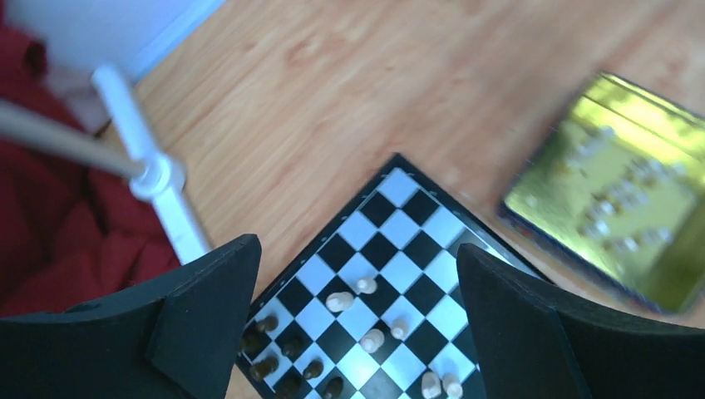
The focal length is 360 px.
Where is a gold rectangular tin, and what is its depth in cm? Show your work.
Pixel: (630, 232)
Edge pixels: (591, 264), (679, 107)
Span in pixels = sqrt((679 - 591)**2 + (264 - 107)**2) = 180 px
Actual span ~ 17.0 cm
Distance = focal length * actual span / span in pixels = 360 * 17.0 / 180 = 34.0 cm
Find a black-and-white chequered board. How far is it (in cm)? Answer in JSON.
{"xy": [390, 240], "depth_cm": 37.6}
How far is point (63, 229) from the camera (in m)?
0.399
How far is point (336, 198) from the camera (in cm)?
41.3
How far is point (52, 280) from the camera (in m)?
0.364
